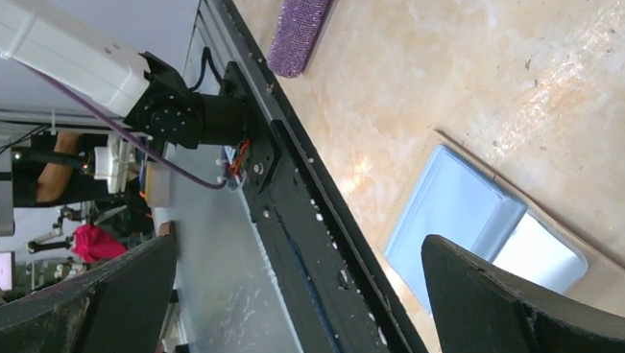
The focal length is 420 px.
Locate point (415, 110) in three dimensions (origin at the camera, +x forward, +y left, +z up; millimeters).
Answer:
(296, -73, 46)

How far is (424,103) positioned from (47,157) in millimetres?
1394

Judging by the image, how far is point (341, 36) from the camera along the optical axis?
0.371 meters

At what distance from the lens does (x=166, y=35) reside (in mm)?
736

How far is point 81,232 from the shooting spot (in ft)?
8.559

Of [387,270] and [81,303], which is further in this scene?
[387,270]

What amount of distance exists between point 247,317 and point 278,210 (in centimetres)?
16.9

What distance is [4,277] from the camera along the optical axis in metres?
3.080

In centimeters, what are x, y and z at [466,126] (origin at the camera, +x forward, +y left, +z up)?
(25.9, -9.6, 3.1)

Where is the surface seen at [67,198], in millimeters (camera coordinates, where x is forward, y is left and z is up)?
(1467, 875, -77)

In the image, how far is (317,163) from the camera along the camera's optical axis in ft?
1.378

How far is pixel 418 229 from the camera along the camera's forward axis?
11.00 inches

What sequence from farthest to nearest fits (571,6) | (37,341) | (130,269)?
(571,6) > (130,269) > (37,341)

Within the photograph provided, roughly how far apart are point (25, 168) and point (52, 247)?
1481 mm

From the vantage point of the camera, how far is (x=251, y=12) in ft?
1.765

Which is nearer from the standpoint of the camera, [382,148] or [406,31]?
[406,31]

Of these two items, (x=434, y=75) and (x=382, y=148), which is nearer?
(x=434, y=75)

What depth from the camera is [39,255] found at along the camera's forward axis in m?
2.812

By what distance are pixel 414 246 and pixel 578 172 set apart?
11.1 centimetres

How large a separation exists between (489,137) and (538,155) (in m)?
0.032

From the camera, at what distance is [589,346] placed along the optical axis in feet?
0.204

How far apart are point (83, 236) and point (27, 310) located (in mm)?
2911

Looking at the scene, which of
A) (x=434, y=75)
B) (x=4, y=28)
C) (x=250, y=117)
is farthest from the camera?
(x=250, y=117)
